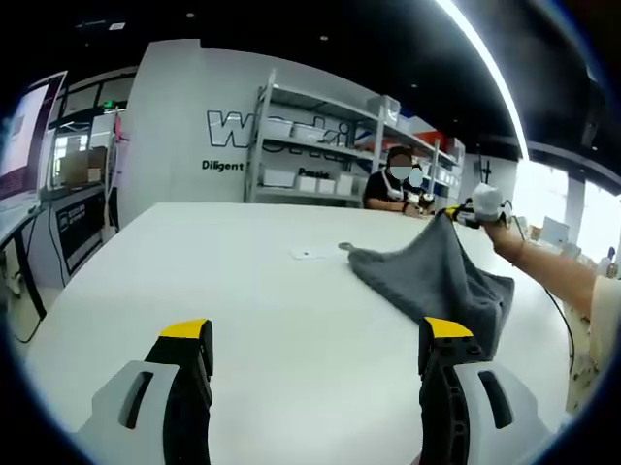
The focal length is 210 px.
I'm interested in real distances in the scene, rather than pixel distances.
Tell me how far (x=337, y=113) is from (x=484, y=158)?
5.014 metres

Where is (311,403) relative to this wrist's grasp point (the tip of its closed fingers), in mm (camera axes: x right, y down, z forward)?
(1, 89, 1)

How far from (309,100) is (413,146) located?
2323 mm

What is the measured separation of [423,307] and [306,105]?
267.1 centimetres

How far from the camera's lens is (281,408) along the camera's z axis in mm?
117

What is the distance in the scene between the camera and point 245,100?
2.101 meters

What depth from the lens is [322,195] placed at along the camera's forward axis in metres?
2.337

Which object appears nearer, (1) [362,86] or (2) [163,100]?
(2) [163,100]

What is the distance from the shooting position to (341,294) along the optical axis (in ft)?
0.998

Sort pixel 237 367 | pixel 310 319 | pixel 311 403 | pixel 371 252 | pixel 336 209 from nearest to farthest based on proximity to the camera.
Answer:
pixel 311 403, pixel 237 367, pixel 310 319, pixel 371 252, pixel 336 209

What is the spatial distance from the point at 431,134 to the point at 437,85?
189.4 cm

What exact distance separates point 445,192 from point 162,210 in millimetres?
5138

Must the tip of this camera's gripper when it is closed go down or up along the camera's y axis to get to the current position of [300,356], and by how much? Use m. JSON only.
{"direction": "down", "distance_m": 0.073}

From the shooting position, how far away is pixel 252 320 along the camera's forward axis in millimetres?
220

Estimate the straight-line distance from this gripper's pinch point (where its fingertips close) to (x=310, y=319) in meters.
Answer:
0.128

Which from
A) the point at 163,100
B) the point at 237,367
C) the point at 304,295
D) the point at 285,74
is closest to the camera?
the point at 237,367

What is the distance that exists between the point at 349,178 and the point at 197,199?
6.514 feet

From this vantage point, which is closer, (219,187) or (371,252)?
(371,252)

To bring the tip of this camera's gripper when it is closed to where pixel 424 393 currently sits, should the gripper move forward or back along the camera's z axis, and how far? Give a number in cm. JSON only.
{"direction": "back", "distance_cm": 6.0}

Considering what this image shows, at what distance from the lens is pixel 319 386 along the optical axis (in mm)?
145

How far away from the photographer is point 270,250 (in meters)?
0.429

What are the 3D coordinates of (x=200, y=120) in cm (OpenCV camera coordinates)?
(-136.1, -134.2, 191.7)

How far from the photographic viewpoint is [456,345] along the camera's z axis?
0.071 m

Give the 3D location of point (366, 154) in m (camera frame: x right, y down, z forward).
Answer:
(0.664, -1.004, 2.449)

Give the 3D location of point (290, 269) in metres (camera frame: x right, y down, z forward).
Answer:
(-0.042, 0.066, 0.361)

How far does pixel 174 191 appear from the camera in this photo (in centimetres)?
200.6

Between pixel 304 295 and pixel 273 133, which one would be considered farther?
pixel 273 133
